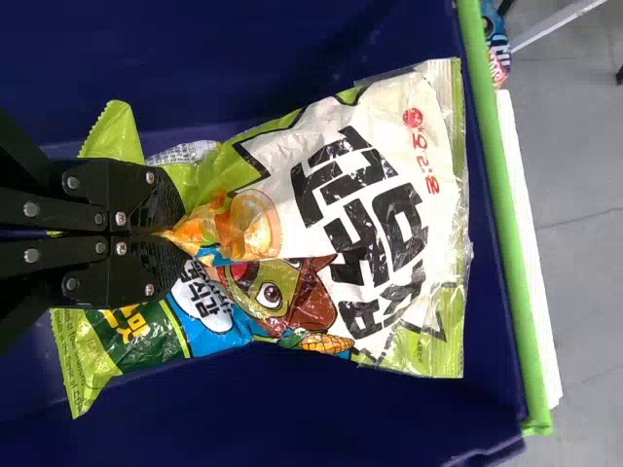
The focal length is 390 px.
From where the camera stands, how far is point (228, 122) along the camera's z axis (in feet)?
1.056

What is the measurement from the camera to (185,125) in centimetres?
30.8

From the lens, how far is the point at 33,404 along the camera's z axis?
0.268 meters

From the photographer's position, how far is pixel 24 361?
0.267 metres

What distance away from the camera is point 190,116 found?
295 millimetres

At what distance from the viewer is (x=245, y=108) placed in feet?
1.008

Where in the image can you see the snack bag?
[379, 225]
